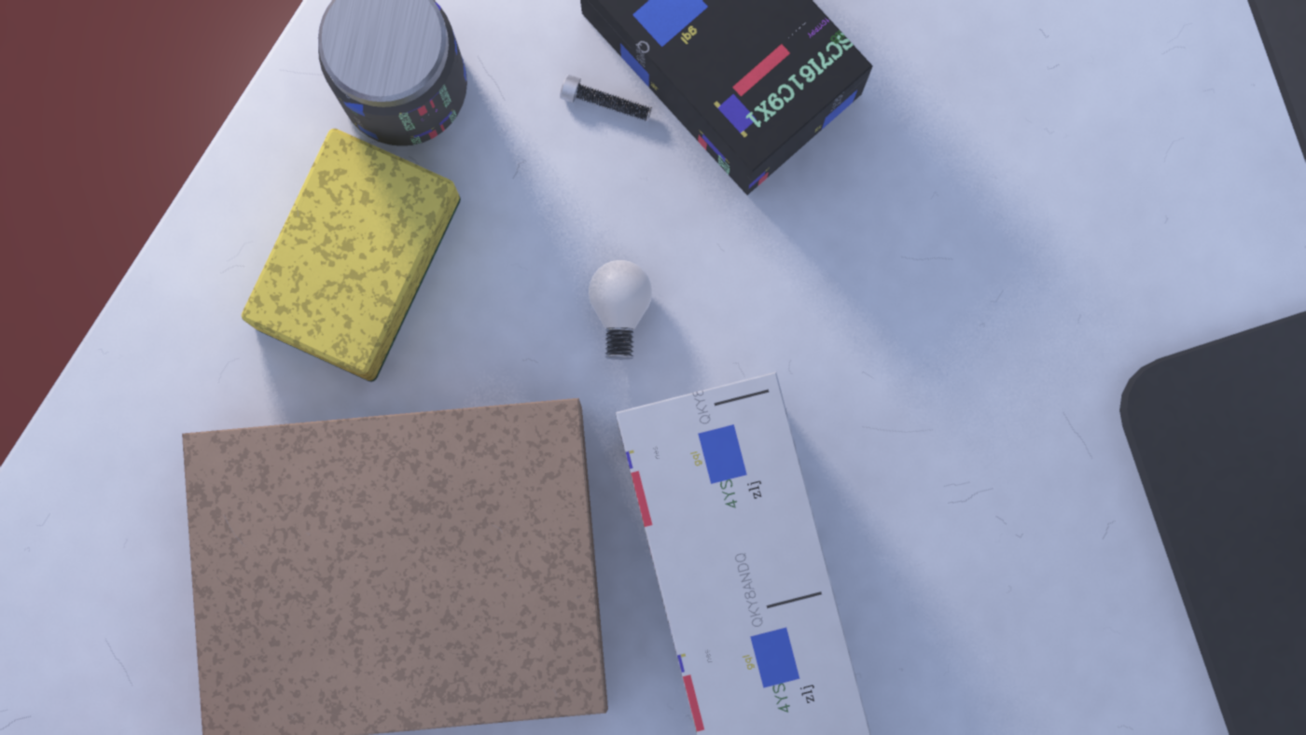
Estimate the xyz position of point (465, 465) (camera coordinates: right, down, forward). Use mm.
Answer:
(-85, 45, 1070)

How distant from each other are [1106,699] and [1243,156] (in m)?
0.271

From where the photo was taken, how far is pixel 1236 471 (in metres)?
1.111

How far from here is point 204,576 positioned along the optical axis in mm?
1065

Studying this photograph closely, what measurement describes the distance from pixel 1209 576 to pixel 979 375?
0.144m

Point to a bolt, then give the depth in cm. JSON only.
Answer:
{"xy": [602, 99], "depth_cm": 113.1}

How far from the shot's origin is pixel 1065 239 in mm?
1133

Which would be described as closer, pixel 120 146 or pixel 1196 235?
pixel 1196 235

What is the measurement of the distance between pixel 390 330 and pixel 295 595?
0.132 metres

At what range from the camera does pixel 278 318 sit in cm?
109.0

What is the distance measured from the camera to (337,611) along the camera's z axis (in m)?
1.063

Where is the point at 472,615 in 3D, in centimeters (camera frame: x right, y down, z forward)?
(-8.2, 11.2, 106.3)

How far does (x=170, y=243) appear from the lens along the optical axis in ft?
3.717

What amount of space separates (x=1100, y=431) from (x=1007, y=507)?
0.190 feet

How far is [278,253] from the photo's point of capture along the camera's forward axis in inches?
43.06

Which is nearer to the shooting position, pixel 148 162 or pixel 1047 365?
pixel 1047 365

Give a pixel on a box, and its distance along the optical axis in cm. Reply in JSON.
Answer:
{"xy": [395, 572], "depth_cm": 106.5}

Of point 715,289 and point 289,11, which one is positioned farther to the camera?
point 289,11

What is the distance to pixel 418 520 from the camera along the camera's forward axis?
3.503ft
